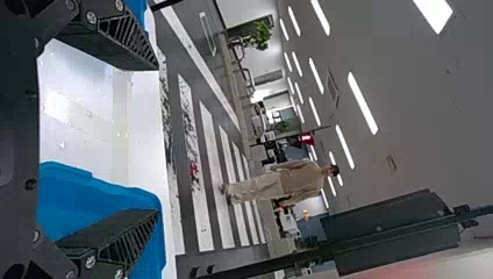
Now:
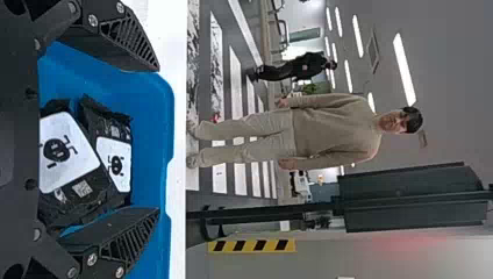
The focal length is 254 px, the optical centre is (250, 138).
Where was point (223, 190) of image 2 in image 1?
[210, 246]
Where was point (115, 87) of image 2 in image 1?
[110, 211]
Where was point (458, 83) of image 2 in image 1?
[409, 111]
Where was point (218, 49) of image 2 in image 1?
[188, 106]
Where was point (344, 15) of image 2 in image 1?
[301, 58]
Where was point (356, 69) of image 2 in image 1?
[320, 104]
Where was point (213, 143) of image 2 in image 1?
[193, 198]
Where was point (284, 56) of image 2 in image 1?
[252, 99]
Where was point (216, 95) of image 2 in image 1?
[192, 151]
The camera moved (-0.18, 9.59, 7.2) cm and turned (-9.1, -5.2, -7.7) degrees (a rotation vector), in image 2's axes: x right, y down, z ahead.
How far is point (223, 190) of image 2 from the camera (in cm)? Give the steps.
In image 1: (210, 246)
Lens distortion: small
Corrected for the turn = (210, 246) rotated by (9.1, 5.2, 7.7) degrees = (224, 196)
Shift in y = 196 - 190 = 6 px, too small to triangulate
Depth by eye ≈ 290.1 cm
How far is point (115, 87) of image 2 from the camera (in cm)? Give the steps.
In image 1: (110, 211)
Lens distortion: small
Corrected for the turn = (110, 211) rotated by (9.1, 5.2, 7.7) degrees = (137, 150)
Shift in y = 150 - 87 = 63 px
Pixels from centre = 150 - 138 = 12 px
Depth = (focal length * move down - pixels from centre * move ahead) / shift = (254 * 9.59 - 12 * 7.2) / 63 = (2435.86 - 86.4) / 63 = 2349.46 / 63 = 37.3 cm
